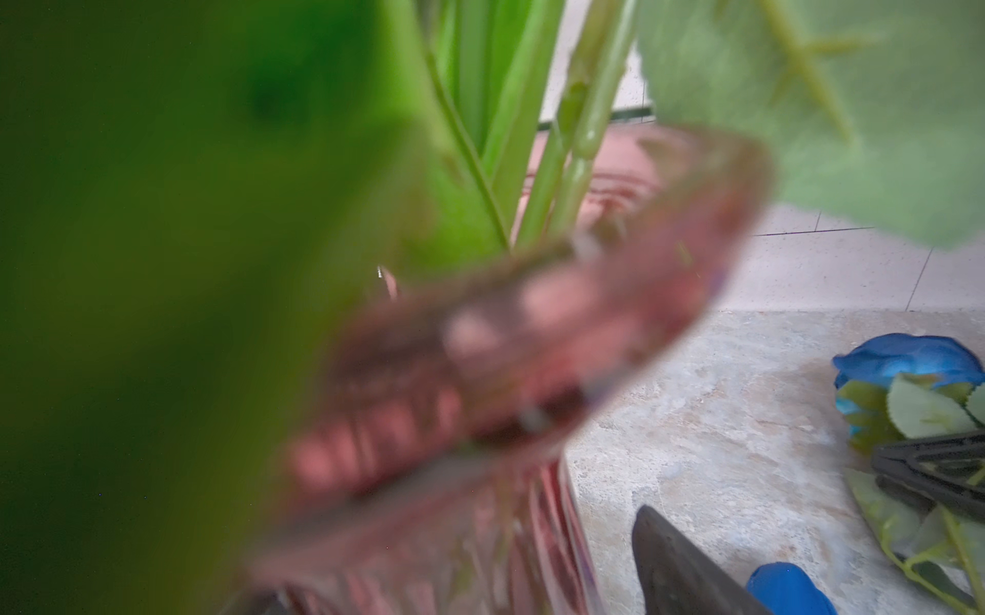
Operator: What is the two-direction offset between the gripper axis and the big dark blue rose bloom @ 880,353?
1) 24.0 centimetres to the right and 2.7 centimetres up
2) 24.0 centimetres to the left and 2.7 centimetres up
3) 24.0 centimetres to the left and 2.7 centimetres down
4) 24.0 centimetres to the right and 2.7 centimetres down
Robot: 4
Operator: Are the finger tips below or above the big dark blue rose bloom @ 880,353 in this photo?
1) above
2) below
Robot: 2
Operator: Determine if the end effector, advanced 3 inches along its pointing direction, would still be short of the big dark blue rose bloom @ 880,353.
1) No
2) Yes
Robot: 2
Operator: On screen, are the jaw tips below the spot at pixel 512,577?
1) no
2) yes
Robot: 1
